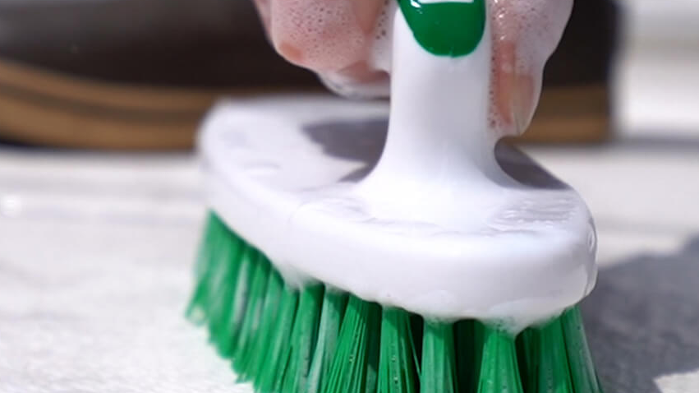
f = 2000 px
As seen in the photo, which lies farther from the camera: the brush head located at (394,221) or the shoe sole located at (144,108)? Answer in a sentence. -> Between the brush head located at (394,221) and the shoe sole located at (144,108), the greater distance from the camera belongs to the shoe sole.
If I'm looking through this camera, how far away is the green brush bristle located at (401,367)? Answer in a sentence. -> The image puts the green brush bristle located at (401,367) at a depth of 0.439 meters.
How far would I have to move to get from the shoe sole located at (144,108) to the brush head located at (394,221) in a straight line? Answer in a sentence. -> Going straight from the shoe sole located at (144,108) to the brush head located at (394,221) covers 0.344 meters.
